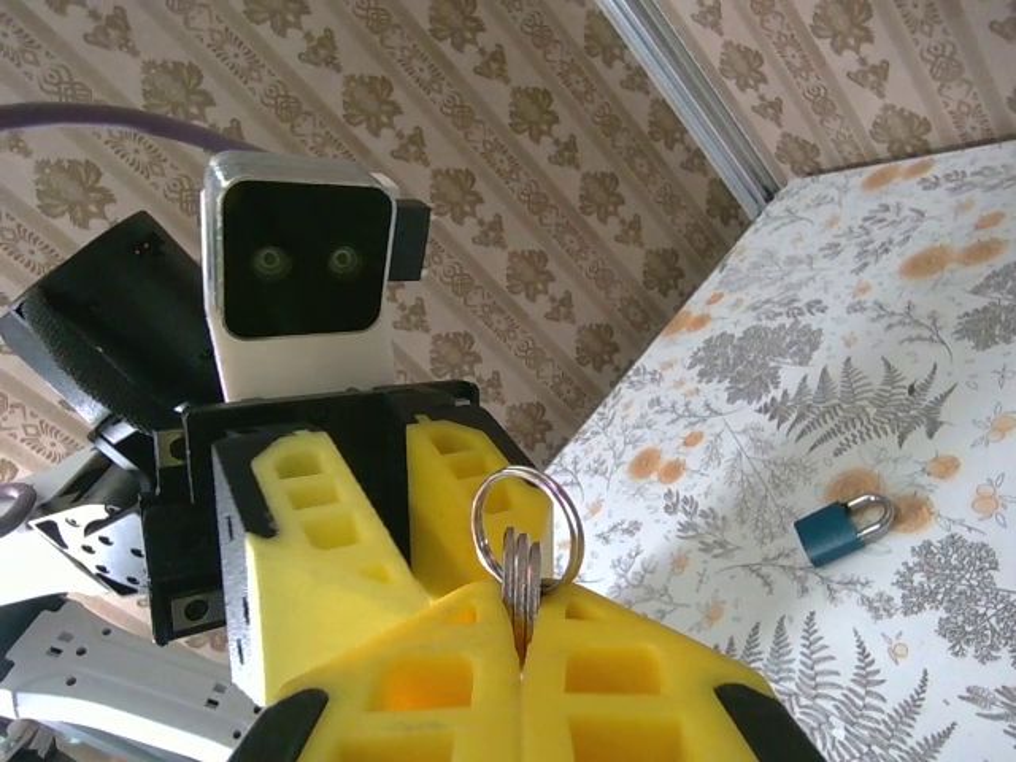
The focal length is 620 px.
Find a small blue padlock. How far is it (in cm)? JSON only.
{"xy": [842, 529], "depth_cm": 40.5}
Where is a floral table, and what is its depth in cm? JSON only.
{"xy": [935, 286], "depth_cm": 50.8}
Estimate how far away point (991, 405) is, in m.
0.405
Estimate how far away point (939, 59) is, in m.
0.573
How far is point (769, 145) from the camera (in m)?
0.816
